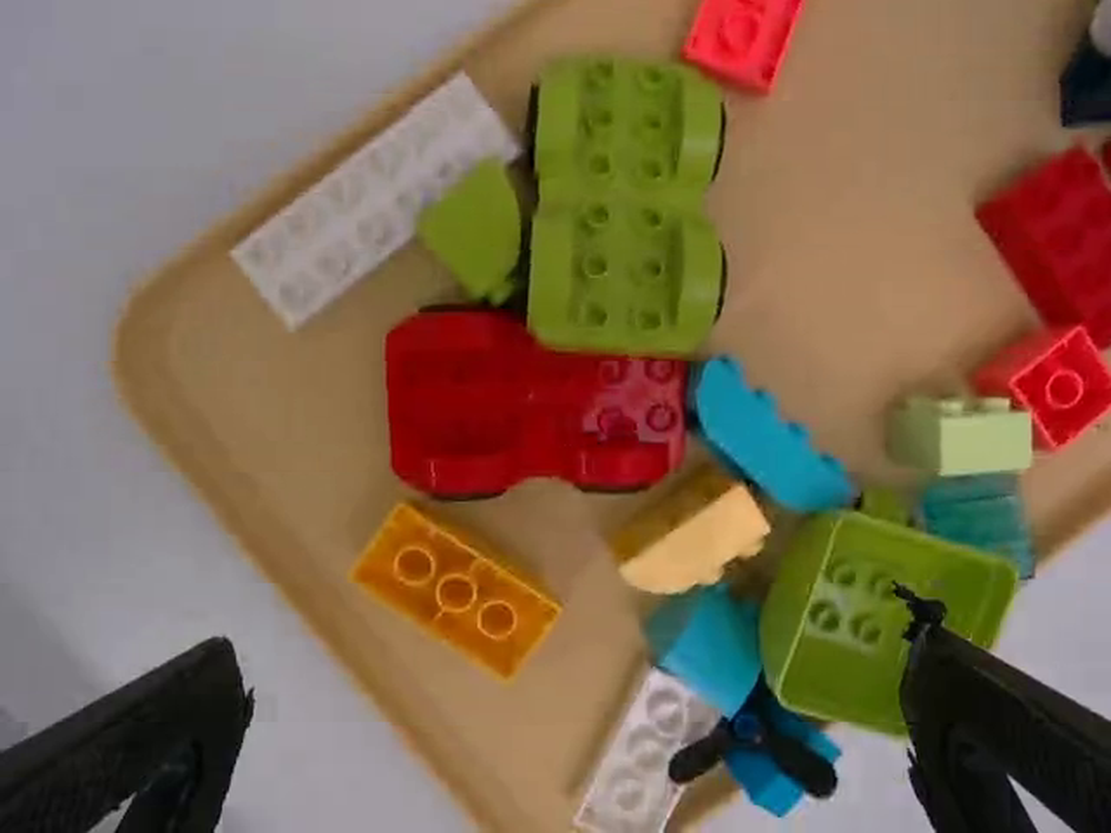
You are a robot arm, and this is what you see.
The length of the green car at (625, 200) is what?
9.3 centimeters

